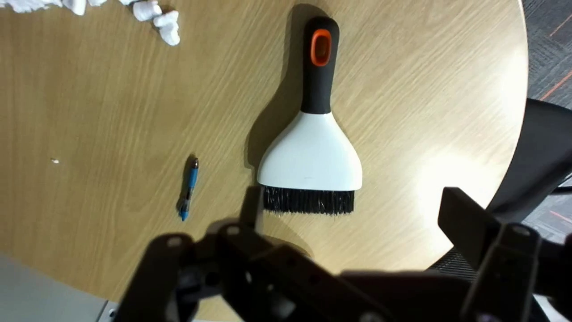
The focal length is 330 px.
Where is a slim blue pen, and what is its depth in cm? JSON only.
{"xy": [183, 213], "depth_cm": 54.2}
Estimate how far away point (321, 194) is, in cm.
49.2
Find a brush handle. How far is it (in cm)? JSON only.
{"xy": [322, 29], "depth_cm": 32.5}
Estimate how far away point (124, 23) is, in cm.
36.4
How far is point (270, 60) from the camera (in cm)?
38.1
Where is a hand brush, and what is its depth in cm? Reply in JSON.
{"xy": [310, 166], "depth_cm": 46.3}
